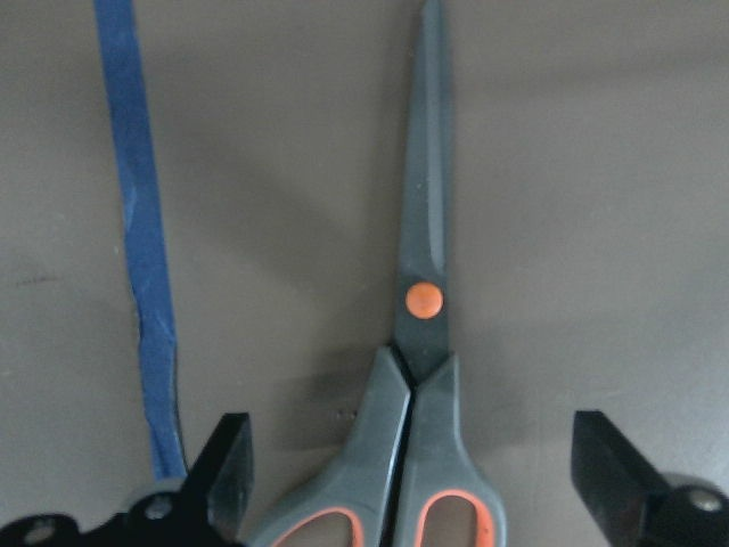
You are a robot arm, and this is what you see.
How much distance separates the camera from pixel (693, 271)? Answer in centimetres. 15.9 cm
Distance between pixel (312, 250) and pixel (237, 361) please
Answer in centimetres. 3.9 cm
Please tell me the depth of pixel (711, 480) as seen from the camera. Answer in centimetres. 16.8 cm
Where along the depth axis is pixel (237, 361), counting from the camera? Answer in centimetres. 15.3 cm
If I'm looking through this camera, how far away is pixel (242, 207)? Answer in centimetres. 14.7 cm
